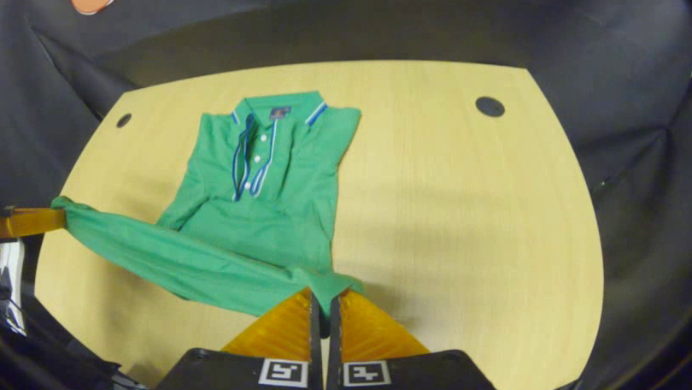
Next, the distance between point [302, 43] and point [279, 263]. Answer in millimetres. Just the number. Answer: 457
Okay, point [448, 314] versus point [302, 43]: which one's closer to the camera? Answer: point [448, 314]
Point [157, 194] — depth, in millimetres? Just the number. Answer: 386
